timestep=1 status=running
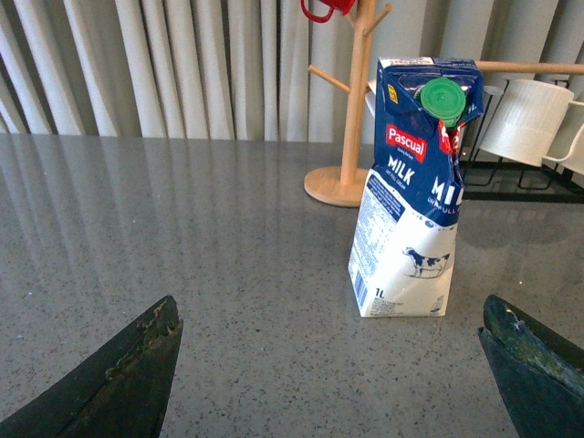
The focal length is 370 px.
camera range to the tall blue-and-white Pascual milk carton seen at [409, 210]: 261 mm
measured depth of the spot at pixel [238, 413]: 236 mm
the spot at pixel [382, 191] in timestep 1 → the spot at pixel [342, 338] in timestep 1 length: 124 mm
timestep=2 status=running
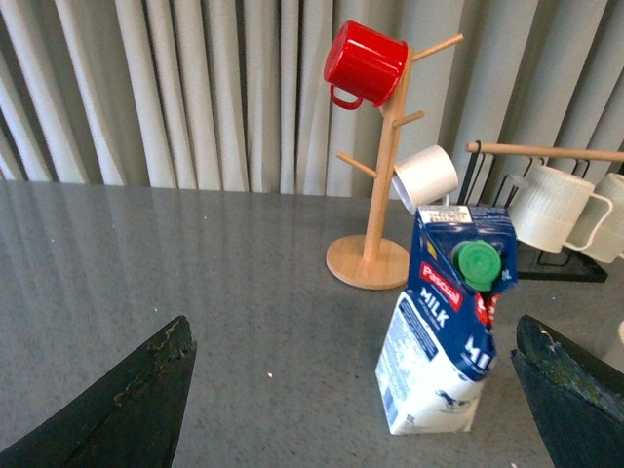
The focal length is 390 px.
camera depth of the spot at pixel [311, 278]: 533 mm
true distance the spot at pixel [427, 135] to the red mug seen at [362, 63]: 326 mm
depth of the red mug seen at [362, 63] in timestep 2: 392 mm
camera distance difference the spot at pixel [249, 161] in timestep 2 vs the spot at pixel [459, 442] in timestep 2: 391 mm
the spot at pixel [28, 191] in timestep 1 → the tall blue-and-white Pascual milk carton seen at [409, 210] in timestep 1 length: 542 mm
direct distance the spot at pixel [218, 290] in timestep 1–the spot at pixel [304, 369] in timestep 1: 118 mm
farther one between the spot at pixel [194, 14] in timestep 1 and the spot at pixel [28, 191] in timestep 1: the spot at pixel [194, 14] in timestep 1
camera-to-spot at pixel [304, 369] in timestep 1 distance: 267 mm
